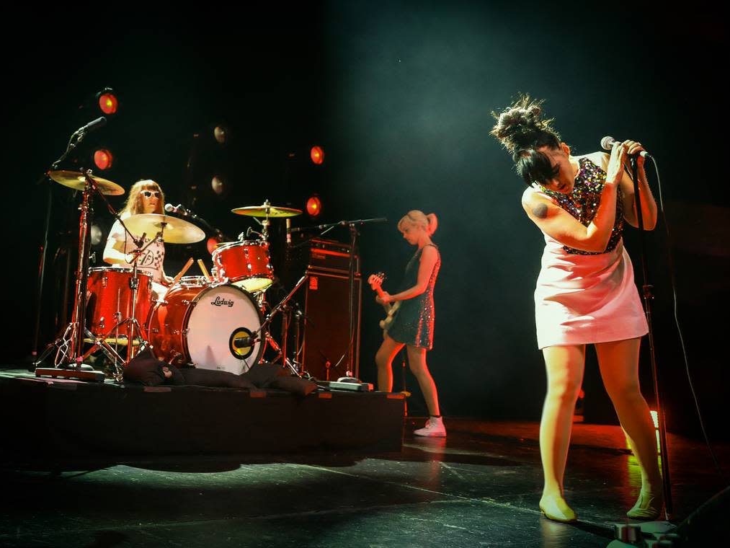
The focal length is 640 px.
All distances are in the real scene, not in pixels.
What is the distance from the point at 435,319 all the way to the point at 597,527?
21.9ft

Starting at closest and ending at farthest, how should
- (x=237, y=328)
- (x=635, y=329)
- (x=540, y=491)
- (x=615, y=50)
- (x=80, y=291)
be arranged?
(x=635, y=329), (x=540, y=491), (x=80, y=291), (x=237, y=328), (x=615, y=50)

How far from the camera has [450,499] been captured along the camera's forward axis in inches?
123

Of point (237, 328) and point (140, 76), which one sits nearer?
point (237, 328)

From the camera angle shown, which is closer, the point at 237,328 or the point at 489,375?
the point at 237,328

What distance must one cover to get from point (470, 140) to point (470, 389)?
3429 mm

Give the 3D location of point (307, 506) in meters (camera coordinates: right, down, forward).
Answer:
(-0.25, 1.01, 2.80)

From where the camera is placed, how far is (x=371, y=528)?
2.45 m

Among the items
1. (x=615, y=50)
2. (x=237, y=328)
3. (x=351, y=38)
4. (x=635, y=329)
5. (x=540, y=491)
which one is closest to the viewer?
(x=635, y=329)

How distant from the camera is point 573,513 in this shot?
269 centimetres

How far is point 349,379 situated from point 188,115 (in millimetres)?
4931

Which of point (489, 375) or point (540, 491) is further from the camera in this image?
point (489, 375)

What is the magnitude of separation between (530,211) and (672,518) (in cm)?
131

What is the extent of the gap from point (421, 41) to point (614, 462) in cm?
559

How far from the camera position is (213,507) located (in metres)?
2.68

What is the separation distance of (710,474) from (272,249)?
218 inches

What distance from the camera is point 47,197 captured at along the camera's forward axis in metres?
7.28

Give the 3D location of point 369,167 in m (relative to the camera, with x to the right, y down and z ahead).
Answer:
(0.06, -1.54, 9.32)

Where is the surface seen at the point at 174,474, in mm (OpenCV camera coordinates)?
(-1012, 1063, 3405)

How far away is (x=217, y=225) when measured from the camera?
337 inches

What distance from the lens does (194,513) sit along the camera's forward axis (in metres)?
2.55

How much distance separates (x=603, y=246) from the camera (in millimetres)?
2662

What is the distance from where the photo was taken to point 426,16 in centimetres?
782
